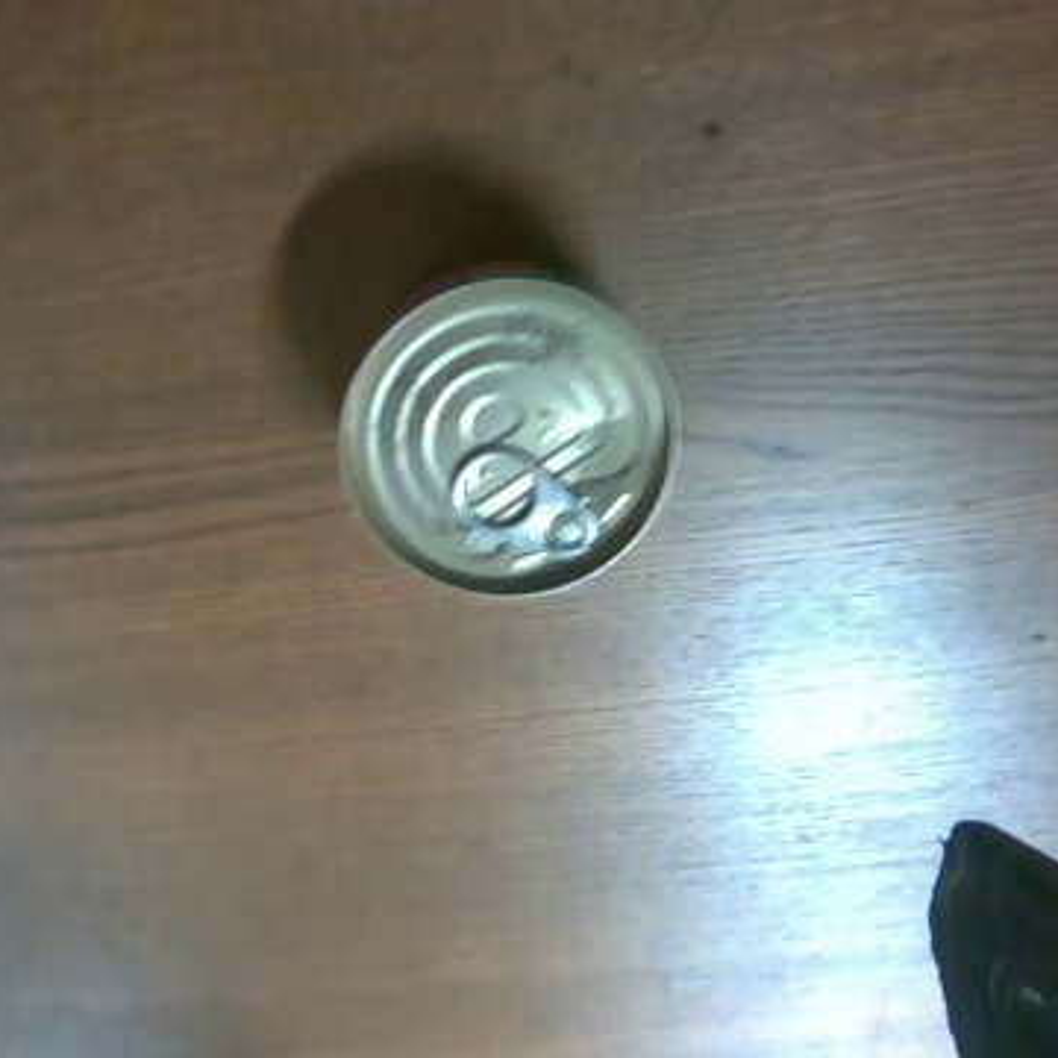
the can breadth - 74 millimeters
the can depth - 215 millimeters
